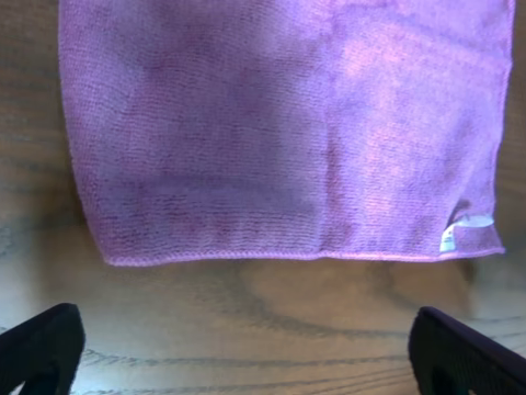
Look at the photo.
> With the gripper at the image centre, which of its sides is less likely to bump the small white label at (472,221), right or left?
Left.
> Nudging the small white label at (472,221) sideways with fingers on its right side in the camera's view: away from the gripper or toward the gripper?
Toward the gripper.
